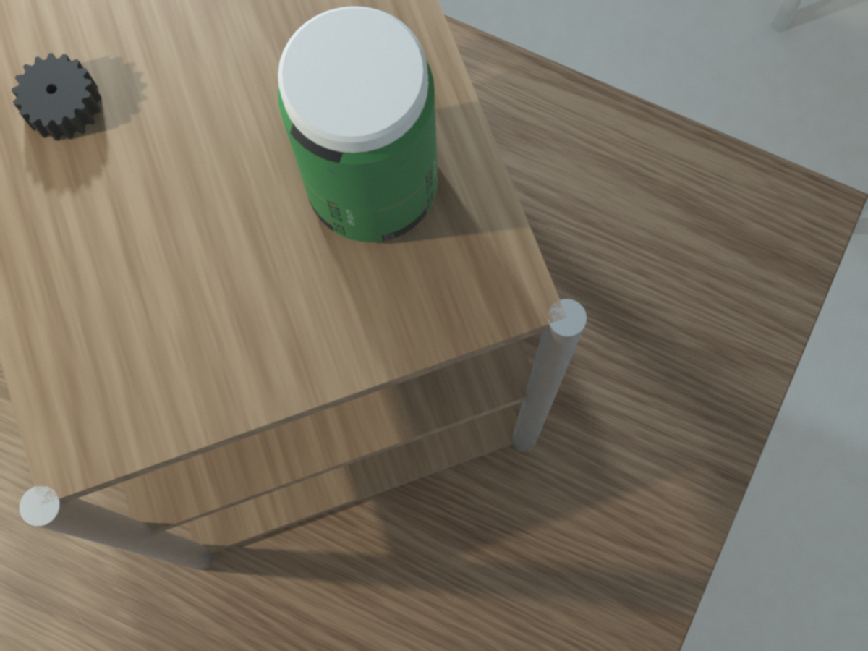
Is it the spot at (366, 66) or the gear seen at (56, 96) that's farther from the camera?
Answer:
the gear seen at (56, 96)
Would you say the jar seen at (361, 121) lies more than 100 centimetres from where the camera is? Write 1 for yes and 0 for no.
Answer:
0
In this picture, how far from the camera is the spot at (361, 493)? A rough figure will do.
Answer:
~100 centimetres
